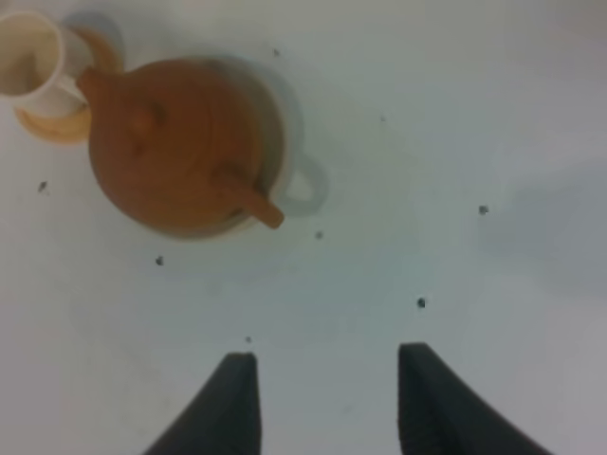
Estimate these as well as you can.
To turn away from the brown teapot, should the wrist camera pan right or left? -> Right
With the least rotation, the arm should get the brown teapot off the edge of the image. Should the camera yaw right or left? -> Right
